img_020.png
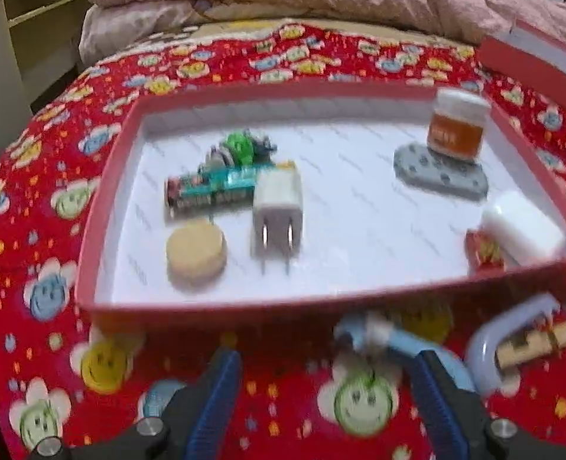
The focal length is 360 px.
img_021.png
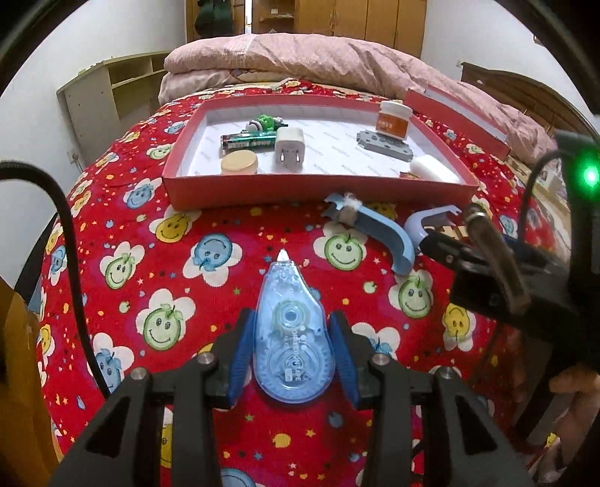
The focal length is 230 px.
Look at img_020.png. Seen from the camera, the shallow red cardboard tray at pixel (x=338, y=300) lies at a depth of 0.140 m.
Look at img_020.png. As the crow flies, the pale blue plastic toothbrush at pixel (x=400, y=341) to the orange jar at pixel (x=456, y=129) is 0.153 m.
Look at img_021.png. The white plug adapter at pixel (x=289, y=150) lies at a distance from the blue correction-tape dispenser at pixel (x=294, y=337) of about 0.146 m.
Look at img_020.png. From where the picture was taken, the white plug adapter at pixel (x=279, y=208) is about 0.177 m away.
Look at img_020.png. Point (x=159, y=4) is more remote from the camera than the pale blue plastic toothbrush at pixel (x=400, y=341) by 0.480 m.
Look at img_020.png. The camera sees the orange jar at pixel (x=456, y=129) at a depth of 0.216 m.
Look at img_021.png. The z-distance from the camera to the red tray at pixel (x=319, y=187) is 0.150 m.
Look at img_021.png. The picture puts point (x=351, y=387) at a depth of 0.073 m.
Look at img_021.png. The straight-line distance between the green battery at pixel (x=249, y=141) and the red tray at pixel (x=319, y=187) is 0.094 m.
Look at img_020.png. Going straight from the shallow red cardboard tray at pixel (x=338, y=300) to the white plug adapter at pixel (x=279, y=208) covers 0.058 m.
